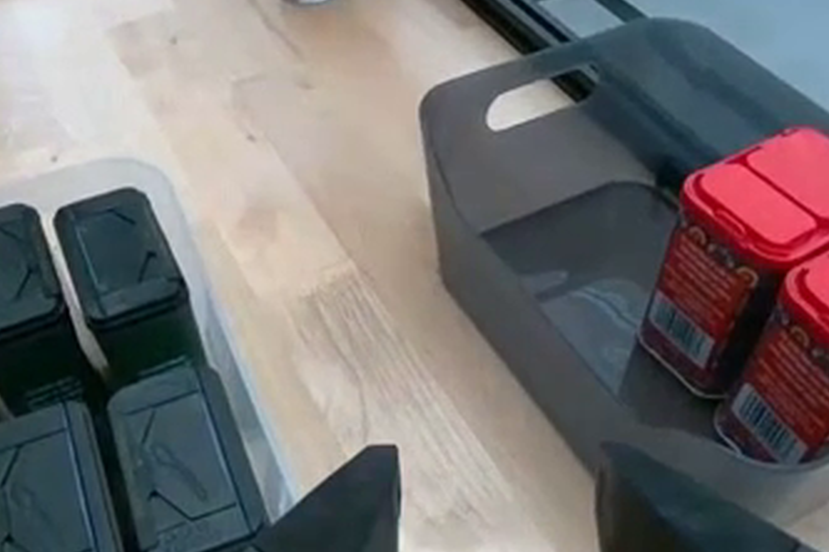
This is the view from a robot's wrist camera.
Question: Of the two upright gridlines in a rule-of-thirds overlay, which one, left or right, is more distant from the red-topped container at <795, 195>?
[A] right [B] left
Answer: [B]

Question: Pushed sideways the short way to the frame's border, which border does the red-topped container at <795, 195> hit, right or left?
[A] right [B] left
Answer: [A]

